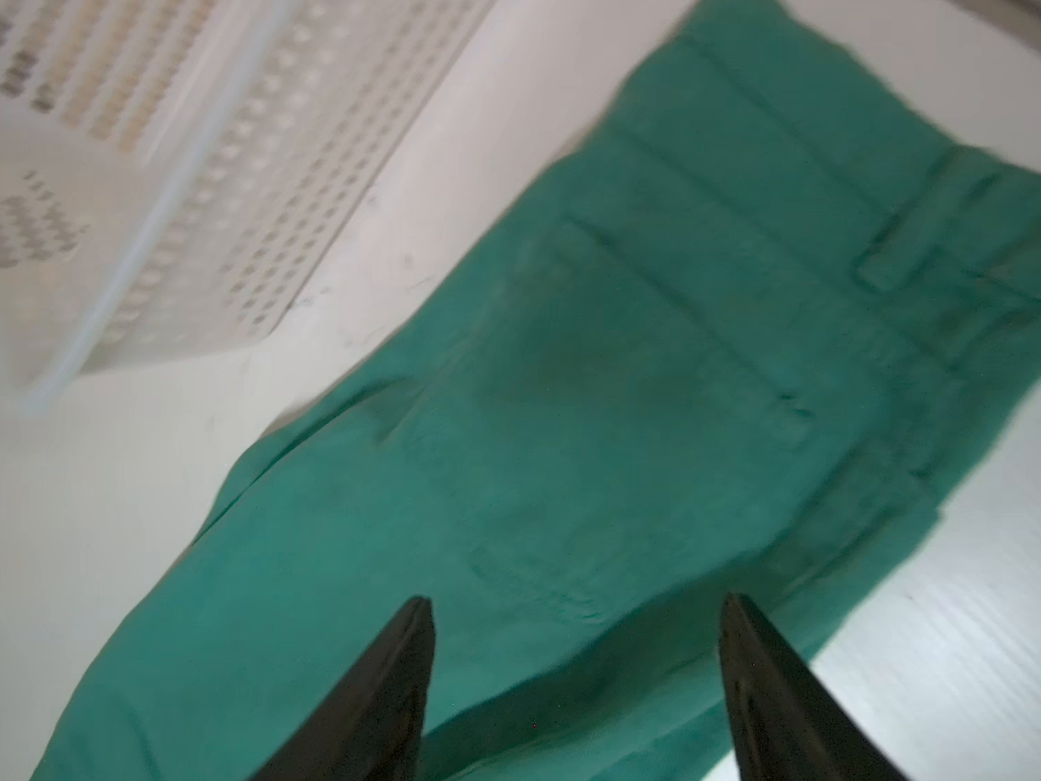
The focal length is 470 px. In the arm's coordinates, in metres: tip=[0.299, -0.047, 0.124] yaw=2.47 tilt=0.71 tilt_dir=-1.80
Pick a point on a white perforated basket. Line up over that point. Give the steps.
White perforated basket: pixel (160, 113)
Going straight down, the gripper lands at: (641, 543)
Error right in the picture ~ -0.343 m
Error up in the picture ~ 0.250 m
Picture right, in the arm's axes = (cos(yaw), sin(yaw)) = (cos(2.47), sin(2.47)) = (-0.783, 0.622)
Picture up, in the arm's axes = (-sin(yaw), cos(yaw)) = (-0.622, -0.783)
Move = error right * picture right + error up * picture up = -0.343 * (-0.783, 0.622) + 0.250 * (-0.622, -0.783) = (0.113, -0.409) m
Goal = tip + move = (0.299, -0.047) + (0.113, -0.409) = (0.412, -0.456) m
Length of the move = sqrt(0.113**2 + (-0.409)**2) = 0.424 m
Lined up to begin with (within 0.02 m)? 0.424 >= 0.02, so no
